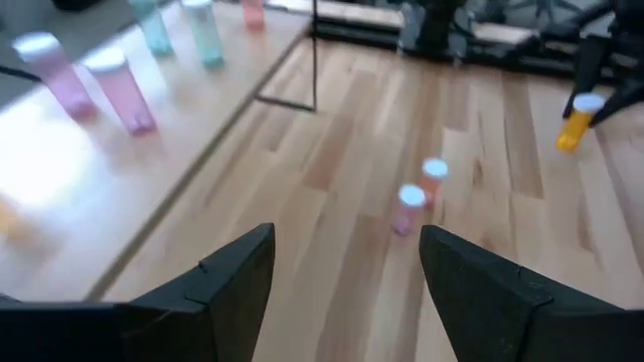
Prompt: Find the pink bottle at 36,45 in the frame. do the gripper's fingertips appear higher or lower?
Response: lower

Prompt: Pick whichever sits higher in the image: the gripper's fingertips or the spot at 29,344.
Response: the gripper's fingertips

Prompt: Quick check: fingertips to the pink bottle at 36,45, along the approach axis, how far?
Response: 16 centimetres

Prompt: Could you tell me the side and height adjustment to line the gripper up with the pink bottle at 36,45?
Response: left 22 centimetres, up 7 centimetres

